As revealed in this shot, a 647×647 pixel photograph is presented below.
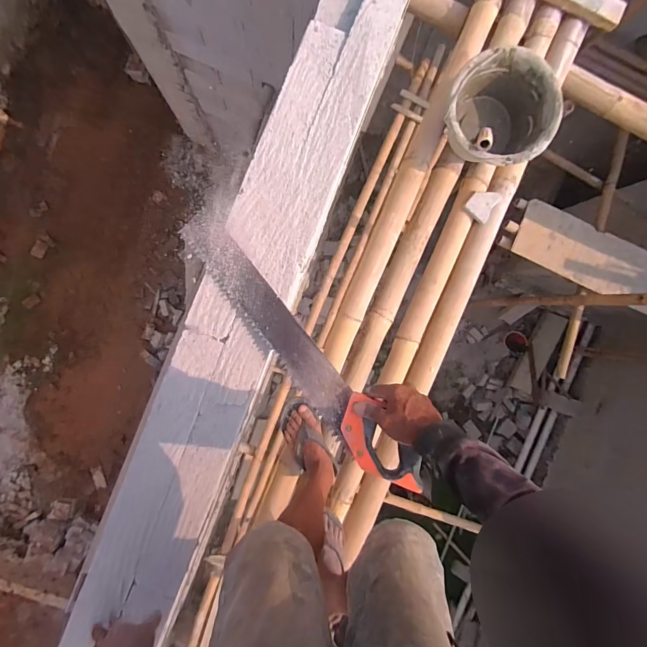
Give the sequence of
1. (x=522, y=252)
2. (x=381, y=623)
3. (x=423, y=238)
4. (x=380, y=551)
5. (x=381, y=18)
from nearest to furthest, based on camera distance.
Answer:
(x=381, y=623) < (x=380, y=551) < (x=381, y=18) < (x=423, y=238) < (x=522, y=252)

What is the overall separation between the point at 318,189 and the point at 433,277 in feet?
1.708

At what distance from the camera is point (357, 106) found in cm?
68.0

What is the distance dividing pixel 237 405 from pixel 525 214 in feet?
8.423

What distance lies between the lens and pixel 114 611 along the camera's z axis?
2.065 ft

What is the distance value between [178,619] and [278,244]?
2.815ft

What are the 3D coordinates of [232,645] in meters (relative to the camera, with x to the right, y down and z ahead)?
(-0.119, 0.421, 0.501)

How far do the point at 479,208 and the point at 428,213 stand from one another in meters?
0.132

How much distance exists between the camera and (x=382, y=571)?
577 mm

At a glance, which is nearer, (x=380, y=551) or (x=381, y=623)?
(x=381, y=623)

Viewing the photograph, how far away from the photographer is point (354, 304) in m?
1.088

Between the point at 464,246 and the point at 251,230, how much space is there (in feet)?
2.151

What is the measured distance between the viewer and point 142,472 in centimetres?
63.2

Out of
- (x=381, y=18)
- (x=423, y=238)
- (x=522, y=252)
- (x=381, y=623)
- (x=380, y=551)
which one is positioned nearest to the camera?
(x=381, y=623)

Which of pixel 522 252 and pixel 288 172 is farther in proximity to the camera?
pixel 522 252

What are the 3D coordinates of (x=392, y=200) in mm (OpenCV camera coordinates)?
(190, -342, 1063)

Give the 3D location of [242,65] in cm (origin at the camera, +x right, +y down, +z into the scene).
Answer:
(-51.0, -162.0, 237.6)

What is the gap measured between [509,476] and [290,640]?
34.8 cm

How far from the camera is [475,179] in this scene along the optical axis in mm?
1047

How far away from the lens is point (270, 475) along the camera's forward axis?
1034 millimetres

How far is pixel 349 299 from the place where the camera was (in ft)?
3.619

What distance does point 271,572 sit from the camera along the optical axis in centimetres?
58.6

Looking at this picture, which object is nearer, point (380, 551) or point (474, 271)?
point (380, 551)
